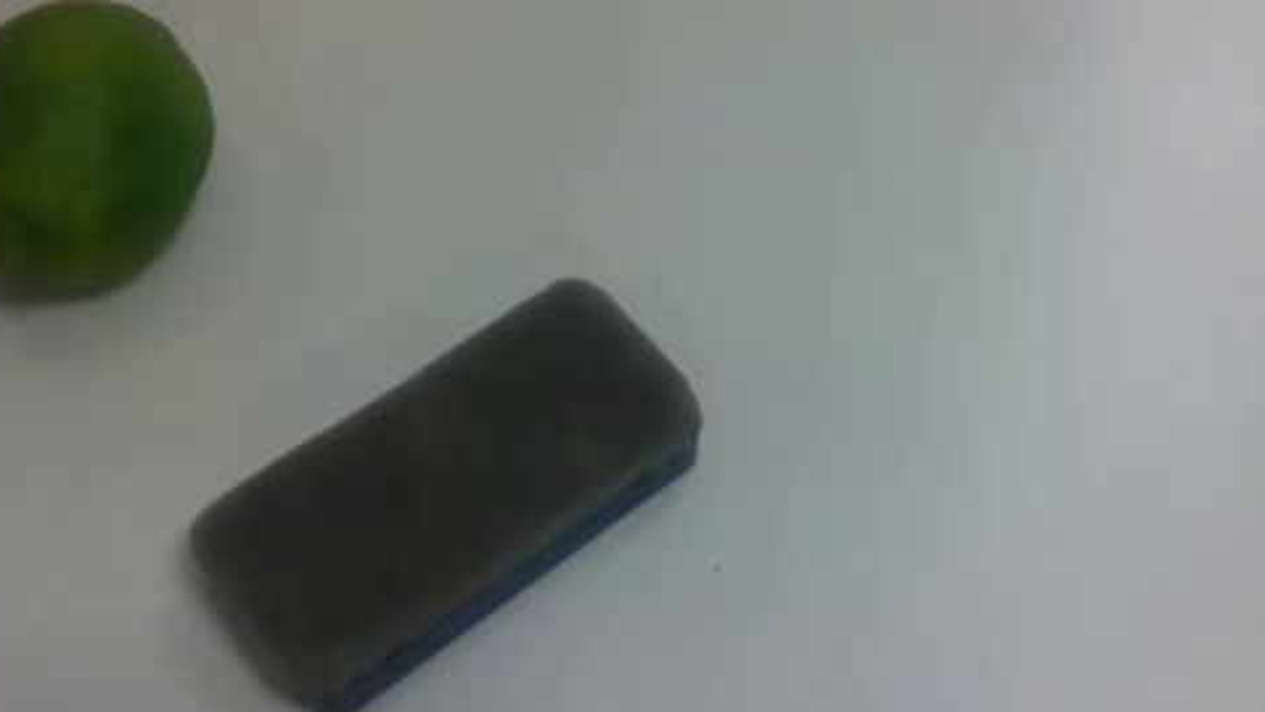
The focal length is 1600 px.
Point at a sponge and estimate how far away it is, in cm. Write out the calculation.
Position in the image: (448, 490)
Endpoints: (379, 400), (518, 591)
Size in the image = sqrt((518 - 379)^2 + (591 - 400)^2) = 236 px
Real size: about 4.6 cm
Depth = focal length * real size / size in the image = 1600 * 4.6 / 236 = 31.2 cm
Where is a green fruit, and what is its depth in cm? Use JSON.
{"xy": [64, 144], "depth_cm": 31.3}
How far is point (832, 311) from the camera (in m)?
0.360
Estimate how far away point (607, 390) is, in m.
0.322
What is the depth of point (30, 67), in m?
0.314
